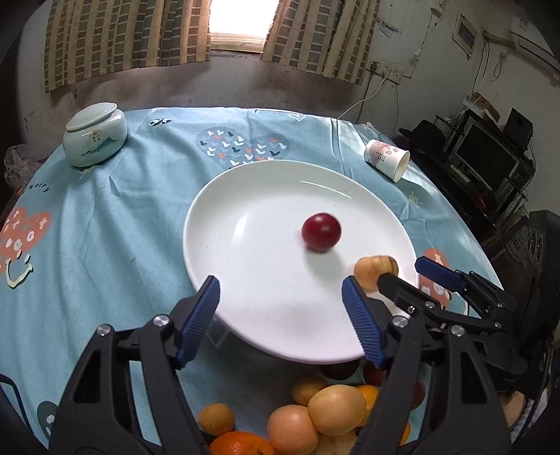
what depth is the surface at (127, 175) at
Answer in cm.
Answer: approximately 25.3 centimetres
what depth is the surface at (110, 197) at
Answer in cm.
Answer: approximately 21.9 centimetres
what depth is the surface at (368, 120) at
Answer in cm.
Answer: approximately 102.2 centimetres
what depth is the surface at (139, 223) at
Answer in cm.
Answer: approximately 20.7 centimetres
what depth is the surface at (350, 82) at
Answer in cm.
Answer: approximately 75.8 centimetres
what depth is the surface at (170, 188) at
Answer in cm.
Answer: approximately 25.4 centimetres
